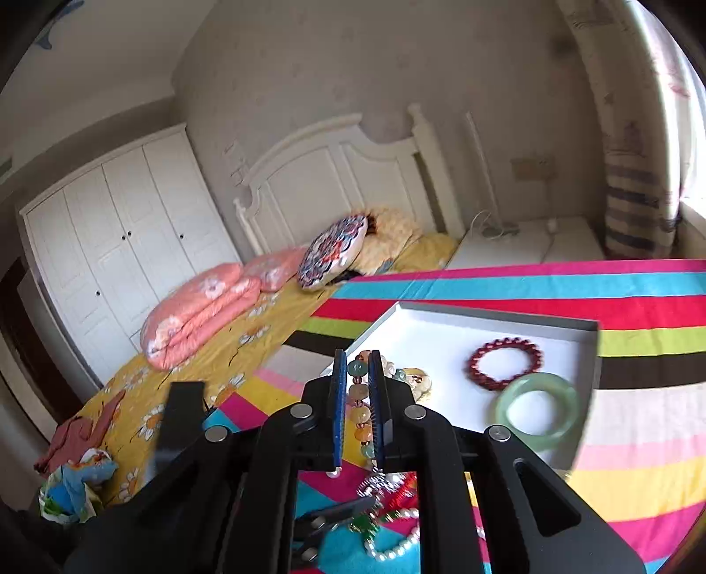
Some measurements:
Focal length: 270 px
distance from camera to the point at column 534, row 251? No need to be exact. Answer in a sentence. The point at column 534, row 251 lies at roughly 68 centimeters from the camera.
distance from camera to the point at column 373, row 522? No need to be exact. Answer in a sentence. The point at column 373, row 522 lies at roughly 16 centimeters from the camera.
distance from camera to the point at column 461, row 291? No need to be exact. Answer in a sentence. The point at column 461, row 291 lies at roughly 43 centimeters from the camera.
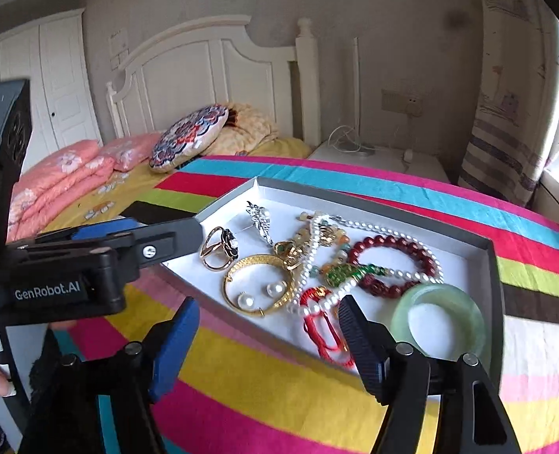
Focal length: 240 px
distance from camera to the point at column 198, row 299? No need to be exact. Answer in a sentence. The point at column 198, row 299 lies at roughly 18 centimeters from the camera.
distance from camera to the point at column 371, row 291? No need to be exact. Answer in a sentence. The point at column 371, row 291 lies at roughly 18 centimeters from the camera.
distance from camera to the point at column 386, row 57? No need to be exact. Answer in a sentence. The point at column 386, row 57 lies at roughly 72 centimeters from the camera.
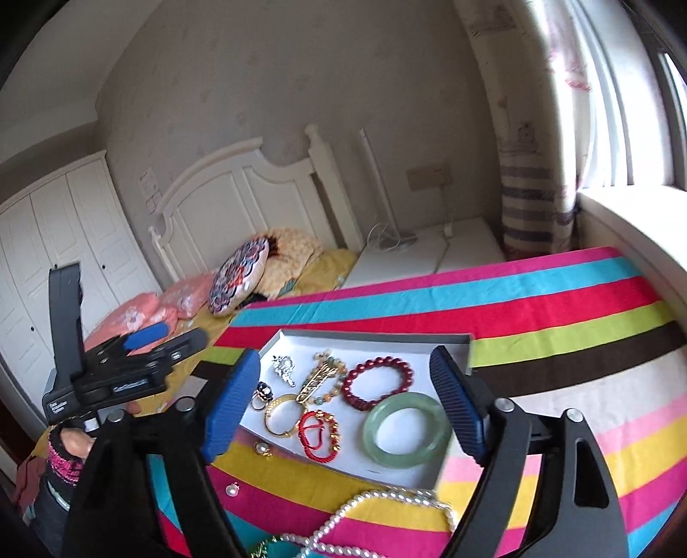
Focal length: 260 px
distance from camera to the point at column 249, row 111? No need to be exact. Answer in a sentence. The point at column 249, row 111 lies at roughly 100 centimeters from the camera.
distance from camera to the point at column 418, row 212? No need to be exact. Answer in a sentence. The point at column 418, row 212 lies at roughly 104 centimeters from the camera.
distance from camera to the point at column 314, row 65? No need to be exact. Answer in a sentence. The point at column 314, row 65 lies at roughly 81 centimeters from the camera.
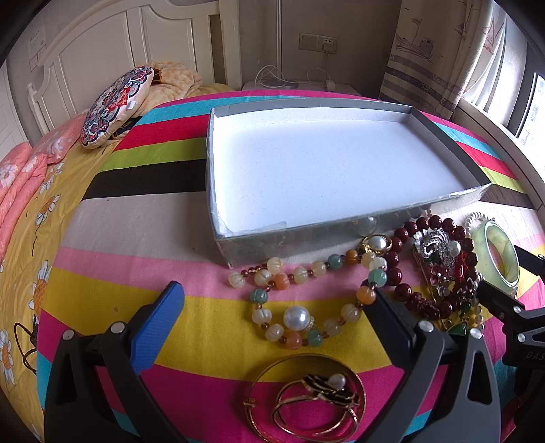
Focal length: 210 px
distance from camera to the point at column 199, row 268? No need to be exact. Answer in a sentence. The point at column 199, row 268 lies at roughly 12 centimeters from the camera.
distance from camera to the point at column 170, row 290? No need to be exact. Answer in a sentence. The point at column 170, row 290 lies at roughly 9 centimeters from the camera.
distance from camera to the point at column 261, row 168? No need to be exact. Answer in a sentence. The point at column 261, row 168 lies at roughly 17 centimeters from the camera.
